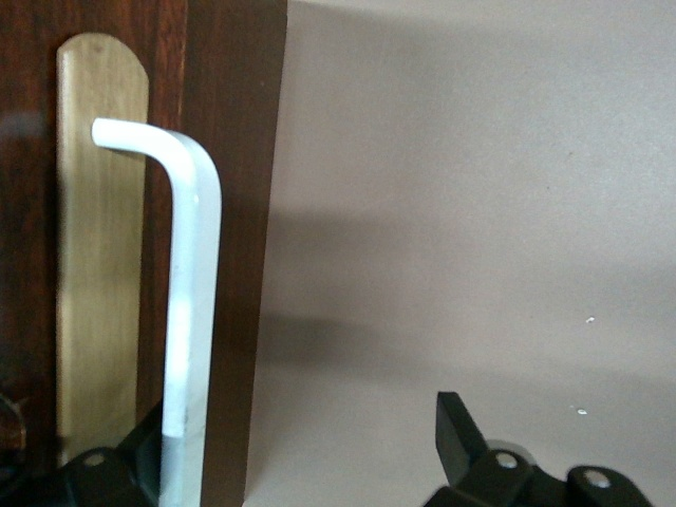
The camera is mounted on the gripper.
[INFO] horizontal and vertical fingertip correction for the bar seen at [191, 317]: 3.2cm to the left / 4.9cm up
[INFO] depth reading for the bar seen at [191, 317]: 11.7cm
